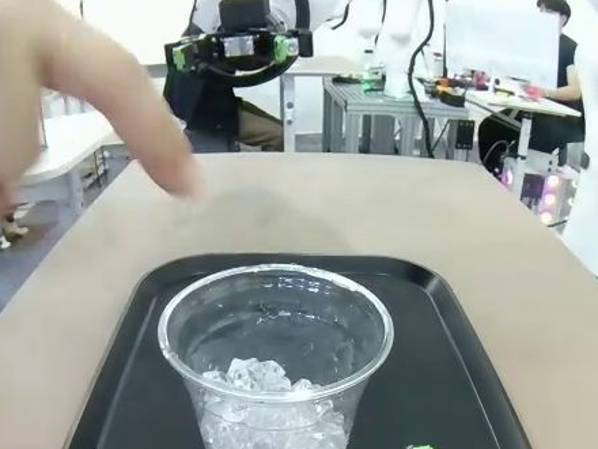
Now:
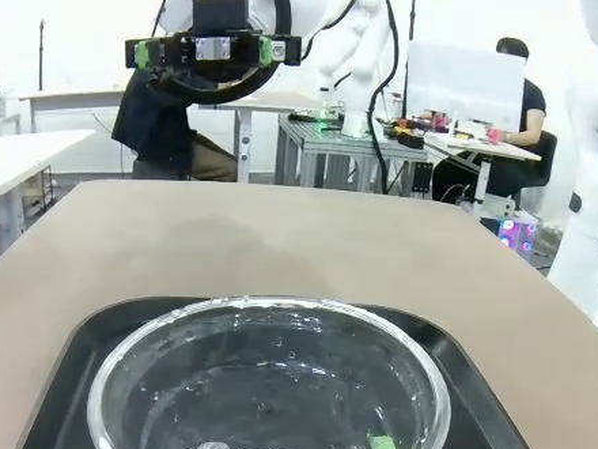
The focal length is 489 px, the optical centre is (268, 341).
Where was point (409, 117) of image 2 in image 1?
[451, 76]
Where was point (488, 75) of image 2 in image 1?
[524, 33]
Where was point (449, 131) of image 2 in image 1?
[488, 89]
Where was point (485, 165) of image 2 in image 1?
[526, 121]
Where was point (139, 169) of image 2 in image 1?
[189, 137]
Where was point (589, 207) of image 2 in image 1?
[596, 164]
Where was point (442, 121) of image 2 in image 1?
[482, 79]
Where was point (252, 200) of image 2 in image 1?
[287, 170]
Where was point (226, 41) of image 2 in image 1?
[249, 39]
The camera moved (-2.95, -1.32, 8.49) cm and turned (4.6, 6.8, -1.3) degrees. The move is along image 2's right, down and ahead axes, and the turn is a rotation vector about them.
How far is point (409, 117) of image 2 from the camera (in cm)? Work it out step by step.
In image 1: (451, 76)
Lens distortion: too large to triangulate
Estimated depth: about 233.1 cm
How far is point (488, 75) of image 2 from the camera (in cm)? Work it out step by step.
In image 1: (524, 33)
Lens distortion: too large to triangulate
Estimated depth: about 191.5 cm
